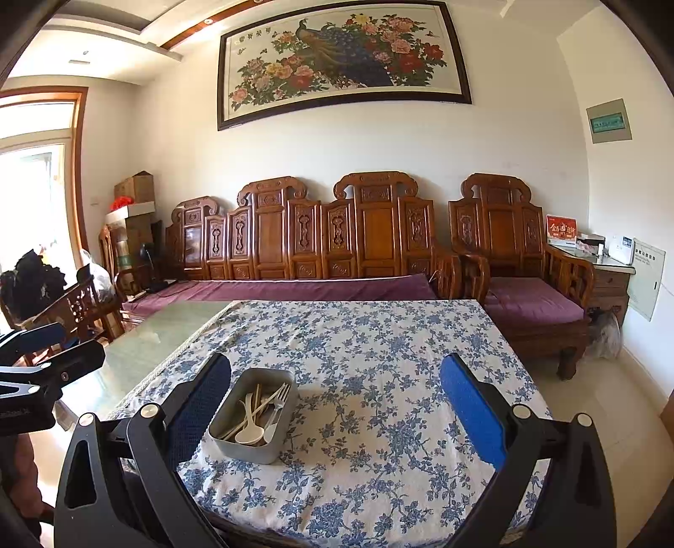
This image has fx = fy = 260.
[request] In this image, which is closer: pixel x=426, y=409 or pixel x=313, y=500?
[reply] pixel x=313, y=500
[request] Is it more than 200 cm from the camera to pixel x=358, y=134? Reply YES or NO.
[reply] NO
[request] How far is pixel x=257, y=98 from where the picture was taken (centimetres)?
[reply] ~146 cm
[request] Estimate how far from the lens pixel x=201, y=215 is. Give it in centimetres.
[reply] ~179 cm
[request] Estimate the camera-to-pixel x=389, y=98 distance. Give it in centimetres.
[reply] ~132 cm
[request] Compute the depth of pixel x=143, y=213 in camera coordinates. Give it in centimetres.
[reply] ~170 cm
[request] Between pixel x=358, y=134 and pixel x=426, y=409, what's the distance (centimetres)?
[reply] ~158 cm
